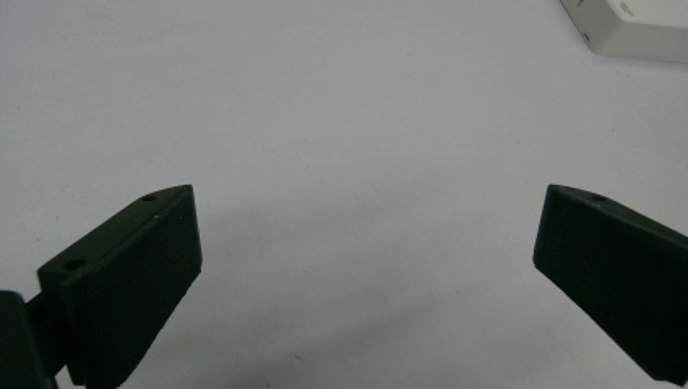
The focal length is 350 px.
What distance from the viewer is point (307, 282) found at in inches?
4.99

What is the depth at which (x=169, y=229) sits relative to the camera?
7.5cm

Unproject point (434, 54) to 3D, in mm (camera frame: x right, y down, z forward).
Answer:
(53, -83, 206)

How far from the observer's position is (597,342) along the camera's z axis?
0.13m

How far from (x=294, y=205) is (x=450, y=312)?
7.2 cm

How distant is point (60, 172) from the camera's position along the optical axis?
13.6 centimetres

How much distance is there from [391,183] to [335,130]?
38 millimetres

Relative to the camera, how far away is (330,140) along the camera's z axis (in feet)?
0.53

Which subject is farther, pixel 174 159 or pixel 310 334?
pixel 174 159

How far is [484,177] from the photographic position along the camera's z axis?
0.16 meters

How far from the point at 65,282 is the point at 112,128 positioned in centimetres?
12.0

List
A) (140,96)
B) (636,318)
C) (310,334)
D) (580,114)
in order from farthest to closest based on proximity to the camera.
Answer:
(580,114)
(140,96)
(310,334)
(636,318)

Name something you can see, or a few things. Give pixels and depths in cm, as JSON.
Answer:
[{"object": "strip", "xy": [630, 31], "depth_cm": 21.5}]

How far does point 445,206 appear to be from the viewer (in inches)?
5.96

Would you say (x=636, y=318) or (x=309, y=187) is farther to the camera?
(x=309, y=187)

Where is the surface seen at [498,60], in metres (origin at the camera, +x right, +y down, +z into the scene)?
(0.093, -0.081, 0.211)

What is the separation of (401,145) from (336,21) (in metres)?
0.10

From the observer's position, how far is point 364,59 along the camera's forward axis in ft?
0.64
